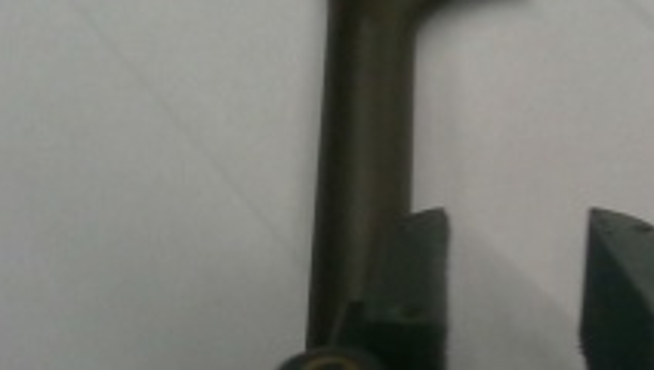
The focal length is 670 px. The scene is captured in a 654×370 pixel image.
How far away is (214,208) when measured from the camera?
0.15 metres

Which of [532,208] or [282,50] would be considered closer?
[532,208]

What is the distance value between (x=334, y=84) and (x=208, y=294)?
0.168 ft

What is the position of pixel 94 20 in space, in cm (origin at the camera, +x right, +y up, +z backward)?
(-5.3, 3.8, -17.3)

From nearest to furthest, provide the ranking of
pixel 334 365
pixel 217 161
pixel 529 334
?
pixel 334 365 < pixel 529 334 < pixel 217 161

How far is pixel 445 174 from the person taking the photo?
0.14 m

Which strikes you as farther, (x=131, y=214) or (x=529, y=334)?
(x=131, y=214)

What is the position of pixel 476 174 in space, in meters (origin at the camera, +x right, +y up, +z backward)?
(0.032, 0.002, -0.140)

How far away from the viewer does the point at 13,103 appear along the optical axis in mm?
171

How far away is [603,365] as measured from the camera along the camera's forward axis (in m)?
0.09

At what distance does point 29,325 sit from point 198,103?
0.194ft

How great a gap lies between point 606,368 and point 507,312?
0.05m

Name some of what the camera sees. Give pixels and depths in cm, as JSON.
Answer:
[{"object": "comb", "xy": [365, 66], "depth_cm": 14.3}]

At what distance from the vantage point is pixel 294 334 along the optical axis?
0.456ft

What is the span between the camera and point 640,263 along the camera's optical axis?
78mm

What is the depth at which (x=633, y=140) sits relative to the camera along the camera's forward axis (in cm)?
13.5

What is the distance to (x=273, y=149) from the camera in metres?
0.15

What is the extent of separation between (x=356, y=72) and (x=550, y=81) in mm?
42
